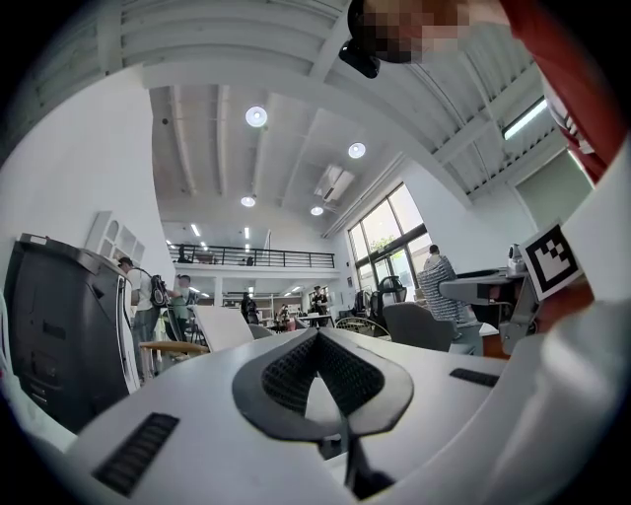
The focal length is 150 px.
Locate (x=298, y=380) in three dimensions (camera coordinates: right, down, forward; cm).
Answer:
(-1.0, 8.1, 7.9)

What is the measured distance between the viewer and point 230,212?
537.6 centimetres

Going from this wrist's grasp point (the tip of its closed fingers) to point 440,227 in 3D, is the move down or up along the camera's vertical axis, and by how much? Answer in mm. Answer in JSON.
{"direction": "up", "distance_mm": 723}

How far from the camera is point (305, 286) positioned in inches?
259.47

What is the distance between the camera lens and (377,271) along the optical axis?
5.225 meters

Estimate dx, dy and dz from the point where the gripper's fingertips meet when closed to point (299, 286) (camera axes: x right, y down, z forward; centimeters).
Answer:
(-67.3, 134.2, 633.5)

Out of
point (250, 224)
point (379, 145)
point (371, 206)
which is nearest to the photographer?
point (379, 145)

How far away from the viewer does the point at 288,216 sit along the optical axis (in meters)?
6.556

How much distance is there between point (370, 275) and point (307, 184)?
4.252 meters

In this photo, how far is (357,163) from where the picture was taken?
14.934ft

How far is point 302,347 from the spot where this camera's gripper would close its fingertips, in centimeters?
3.1

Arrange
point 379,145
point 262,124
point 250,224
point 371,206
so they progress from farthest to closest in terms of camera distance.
1. point 250,224
2. point 371,206
3. point 379,145
4. point 262,124

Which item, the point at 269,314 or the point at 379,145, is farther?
the point at 269,314

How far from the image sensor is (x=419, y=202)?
338.6cm

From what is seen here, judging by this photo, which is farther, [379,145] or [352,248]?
[352,248]

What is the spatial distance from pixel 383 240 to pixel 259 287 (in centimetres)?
503.2

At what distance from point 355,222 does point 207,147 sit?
19.743ft

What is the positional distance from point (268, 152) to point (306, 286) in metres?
5.447

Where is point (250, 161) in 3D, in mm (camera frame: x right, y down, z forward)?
(-2168, -3214, 4380)

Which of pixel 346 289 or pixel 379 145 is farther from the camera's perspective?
pixel 346 289

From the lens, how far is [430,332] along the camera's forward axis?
0.558 meters

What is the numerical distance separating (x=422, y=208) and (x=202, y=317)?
4.584 m

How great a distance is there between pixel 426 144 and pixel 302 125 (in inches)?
139.30

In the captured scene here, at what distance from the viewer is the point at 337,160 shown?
4475 millimetres

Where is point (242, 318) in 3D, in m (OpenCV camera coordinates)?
(-0.452, 0.396, 0.839)

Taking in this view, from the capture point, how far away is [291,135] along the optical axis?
3.700m

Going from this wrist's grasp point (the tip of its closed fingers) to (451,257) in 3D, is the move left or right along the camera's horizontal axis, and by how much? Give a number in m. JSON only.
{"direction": "right", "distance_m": 3.153}
